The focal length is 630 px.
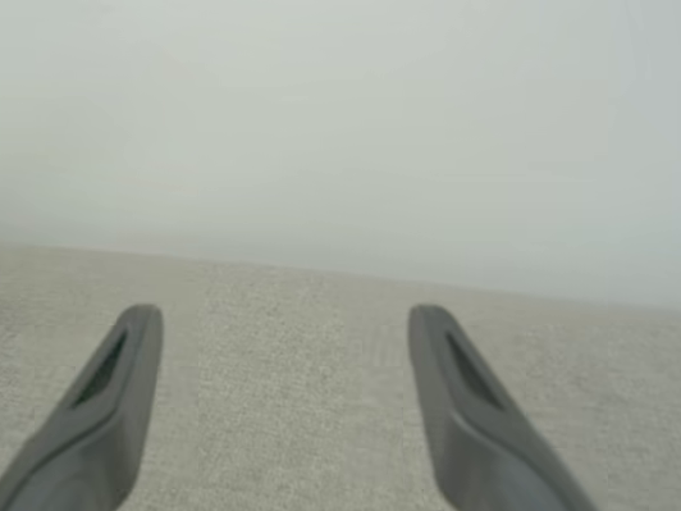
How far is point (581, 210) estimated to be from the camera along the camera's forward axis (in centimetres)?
54.4

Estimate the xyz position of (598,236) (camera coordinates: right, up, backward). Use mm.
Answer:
(217, 16, -552)

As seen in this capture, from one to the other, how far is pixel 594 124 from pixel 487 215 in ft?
0.358

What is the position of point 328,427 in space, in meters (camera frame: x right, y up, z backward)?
(-0.006, -0.081, -0.293)

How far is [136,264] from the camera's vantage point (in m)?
0.458

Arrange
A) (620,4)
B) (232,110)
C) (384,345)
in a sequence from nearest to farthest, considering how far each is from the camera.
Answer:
(384,345) → (620,4) → (232,110)

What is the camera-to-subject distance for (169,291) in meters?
0.413

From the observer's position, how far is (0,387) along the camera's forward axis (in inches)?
12.41

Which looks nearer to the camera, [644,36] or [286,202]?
[644,36]

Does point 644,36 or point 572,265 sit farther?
point 572,265

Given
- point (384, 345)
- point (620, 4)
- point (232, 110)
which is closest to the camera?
point (384, 345)

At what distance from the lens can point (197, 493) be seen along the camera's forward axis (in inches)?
10.10

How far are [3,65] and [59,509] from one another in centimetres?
63.6

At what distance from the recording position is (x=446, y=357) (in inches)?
3.61

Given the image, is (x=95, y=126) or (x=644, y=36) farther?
(x=95, y=126)

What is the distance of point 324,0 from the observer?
506 mm

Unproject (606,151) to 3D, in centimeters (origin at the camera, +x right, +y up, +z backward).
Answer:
(20.9, 8.2, -51.9)

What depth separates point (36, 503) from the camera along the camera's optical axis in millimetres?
67

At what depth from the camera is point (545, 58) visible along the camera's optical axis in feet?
1.628

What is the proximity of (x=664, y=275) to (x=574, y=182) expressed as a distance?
0.117m

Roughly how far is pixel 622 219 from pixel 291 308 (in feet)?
1.013

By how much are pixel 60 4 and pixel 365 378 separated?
45.1 centimetres
